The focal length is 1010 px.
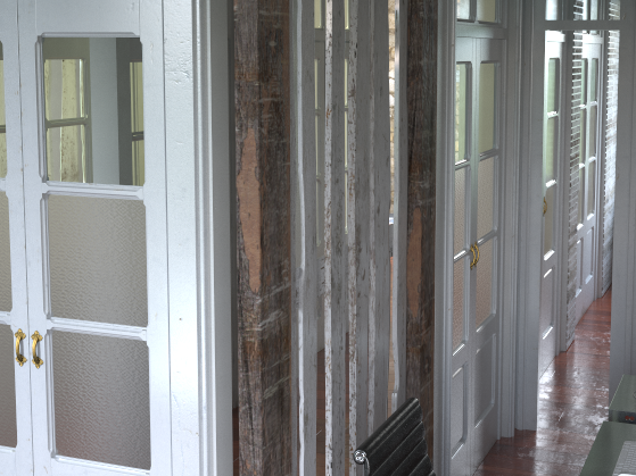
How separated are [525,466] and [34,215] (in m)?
2.84

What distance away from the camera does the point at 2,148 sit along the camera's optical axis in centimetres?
325

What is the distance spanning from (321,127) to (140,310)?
3679 mm

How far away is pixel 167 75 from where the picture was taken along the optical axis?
2927 mm

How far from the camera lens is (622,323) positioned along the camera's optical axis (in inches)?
201

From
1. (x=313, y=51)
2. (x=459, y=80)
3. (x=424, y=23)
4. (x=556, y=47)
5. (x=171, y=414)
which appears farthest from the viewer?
(x=556, y=47)

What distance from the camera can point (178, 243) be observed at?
9.87 ft

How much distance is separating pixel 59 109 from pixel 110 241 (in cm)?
43

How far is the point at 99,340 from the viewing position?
10.6ft

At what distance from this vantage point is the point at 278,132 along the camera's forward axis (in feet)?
8.65

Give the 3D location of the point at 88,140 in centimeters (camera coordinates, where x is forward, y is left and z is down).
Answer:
(311, 69, -30)

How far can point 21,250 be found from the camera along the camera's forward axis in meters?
3.27

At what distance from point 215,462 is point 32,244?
88 cm

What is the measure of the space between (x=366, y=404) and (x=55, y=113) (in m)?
1.41

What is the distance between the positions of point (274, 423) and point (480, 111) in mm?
2360

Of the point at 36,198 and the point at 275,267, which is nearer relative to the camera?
the point at 275,267

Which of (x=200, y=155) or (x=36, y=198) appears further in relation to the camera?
(x=36, y=198)

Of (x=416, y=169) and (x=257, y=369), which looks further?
(x=416, y=169)

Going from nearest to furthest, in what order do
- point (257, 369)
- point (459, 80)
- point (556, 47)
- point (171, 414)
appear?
point (257, 369) < point (171, 414) < point (459, 80) < point (556, 47)

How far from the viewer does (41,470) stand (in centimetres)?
338

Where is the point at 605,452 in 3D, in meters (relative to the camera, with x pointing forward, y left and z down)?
(3.25, -0.93, 0.70)

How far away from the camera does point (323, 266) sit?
3.12 meters

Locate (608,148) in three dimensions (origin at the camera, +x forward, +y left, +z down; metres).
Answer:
(8.06, -2.37, -0.73)
